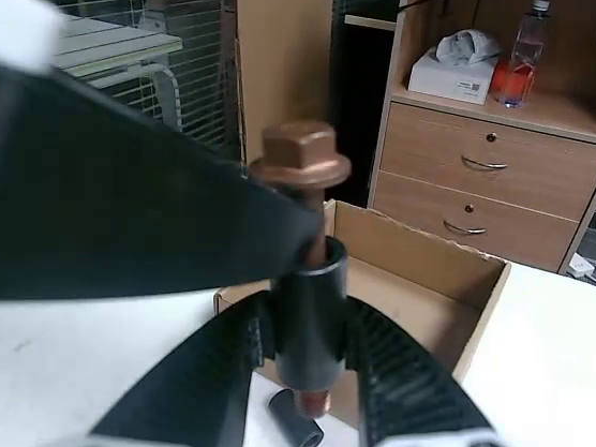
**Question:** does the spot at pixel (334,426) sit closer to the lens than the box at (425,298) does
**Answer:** Yep

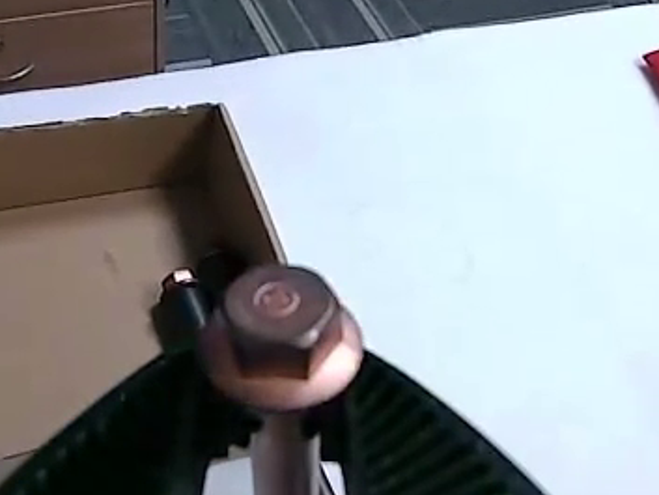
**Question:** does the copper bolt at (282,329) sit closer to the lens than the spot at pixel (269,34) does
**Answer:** Yep

